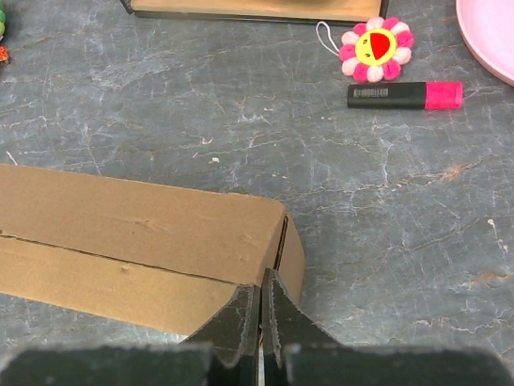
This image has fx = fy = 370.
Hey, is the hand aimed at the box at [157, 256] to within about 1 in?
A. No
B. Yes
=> A
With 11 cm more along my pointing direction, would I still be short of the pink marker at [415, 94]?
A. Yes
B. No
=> A
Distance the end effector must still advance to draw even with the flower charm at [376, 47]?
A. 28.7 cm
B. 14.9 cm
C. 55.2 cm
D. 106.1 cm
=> A
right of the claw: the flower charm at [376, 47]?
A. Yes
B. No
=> A
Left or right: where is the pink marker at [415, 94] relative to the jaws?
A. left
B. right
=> B
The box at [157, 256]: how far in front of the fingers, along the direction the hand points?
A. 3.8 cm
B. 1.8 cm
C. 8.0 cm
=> B
